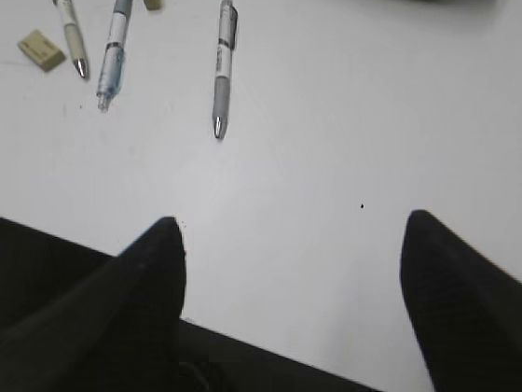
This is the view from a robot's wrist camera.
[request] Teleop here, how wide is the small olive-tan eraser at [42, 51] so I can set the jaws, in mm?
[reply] 21 millimeters.
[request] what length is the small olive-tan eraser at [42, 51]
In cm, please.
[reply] 3.4 centimeters.
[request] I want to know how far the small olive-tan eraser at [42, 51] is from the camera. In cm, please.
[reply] 37.9 centimeters.
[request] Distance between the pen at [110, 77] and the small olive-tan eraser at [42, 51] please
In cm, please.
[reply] 6.1 centimeters.
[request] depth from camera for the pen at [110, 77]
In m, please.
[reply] 0.375 meters.
